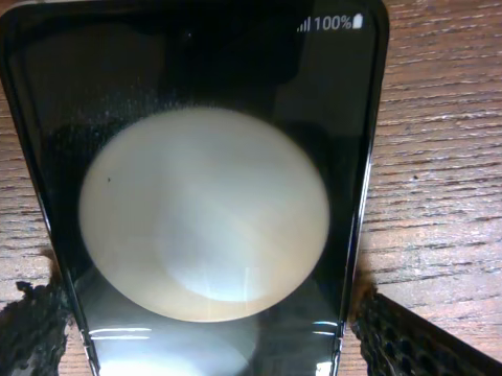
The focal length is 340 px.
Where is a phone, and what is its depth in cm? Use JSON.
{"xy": [110, 63], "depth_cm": 6.5}
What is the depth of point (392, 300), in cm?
8.7
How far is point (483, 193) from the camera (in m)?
0.079
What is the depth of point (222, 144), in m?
0.070
